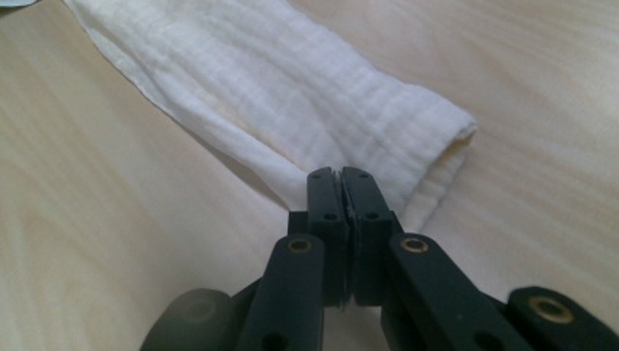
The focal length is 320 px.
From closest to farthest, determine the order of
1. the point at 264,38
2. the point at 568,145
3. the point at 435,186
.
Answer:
the point at 435,186 < the point at 568,145 < the point at 264,38

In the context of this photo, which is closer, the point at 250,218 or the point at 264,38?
the point at 250,218

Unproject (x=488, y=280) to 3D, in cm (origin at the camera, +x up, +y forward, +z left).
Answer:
(-3.4, 10.2, -5.9)

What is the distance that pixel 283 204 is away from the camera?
113 mm

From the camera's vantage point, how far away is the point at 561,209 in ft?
0.359

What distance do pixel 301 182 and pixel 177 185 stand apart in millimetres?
58

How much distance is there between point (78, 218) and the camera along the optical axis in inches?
5.05

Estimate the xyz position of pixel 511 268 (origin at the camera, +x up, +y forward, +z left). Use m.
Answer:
(-0.030, 0.103, -0.067)

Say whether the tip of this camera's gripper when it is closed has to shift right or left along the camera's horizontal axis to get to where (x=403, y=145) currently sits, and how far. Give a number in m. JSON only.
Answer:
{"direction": "right", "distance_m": 0.021}

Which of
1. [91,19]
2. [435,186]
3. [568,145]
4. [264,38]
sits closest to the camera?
[435,186]

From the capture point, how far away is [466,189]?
11.5 centimetres

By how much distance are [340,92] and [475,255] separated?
0.237ft

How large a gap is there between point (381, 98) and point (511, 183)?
0.190 ft

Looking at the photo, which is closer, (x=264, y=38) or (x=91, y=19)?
(x=264, y=38)

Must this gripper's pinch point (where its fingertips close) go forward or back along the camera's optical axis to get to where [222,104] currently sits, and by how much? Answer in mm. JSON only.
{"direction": "forward", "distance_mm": 22}

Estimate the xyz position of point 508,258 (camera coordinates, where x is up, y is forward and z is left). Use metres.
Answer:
(-0.027, 0.105, -0.067)

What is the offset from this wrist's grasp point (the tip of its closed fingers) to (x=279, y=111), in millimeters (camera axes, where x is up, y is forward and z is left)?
(33, 11, 20)

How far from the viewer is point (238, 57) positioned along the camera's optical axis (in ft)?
0.475

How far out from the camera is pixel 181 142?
0.139 m

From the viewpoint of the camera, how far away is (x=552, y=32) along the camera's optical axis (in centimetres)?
14.2

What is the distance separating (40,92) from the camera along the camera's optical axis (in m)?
0.162

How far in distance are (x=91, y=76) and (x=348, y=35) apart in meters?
0.134

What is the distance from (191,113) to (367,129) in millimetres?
75

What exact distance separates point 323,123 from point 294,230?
0.047m

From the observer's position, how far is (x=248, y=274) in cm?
11.2

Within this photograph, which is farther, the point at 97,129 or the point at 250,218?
the point at 97,129

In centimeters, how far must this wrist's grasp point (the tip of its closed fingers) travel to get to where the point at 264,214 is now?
2.7
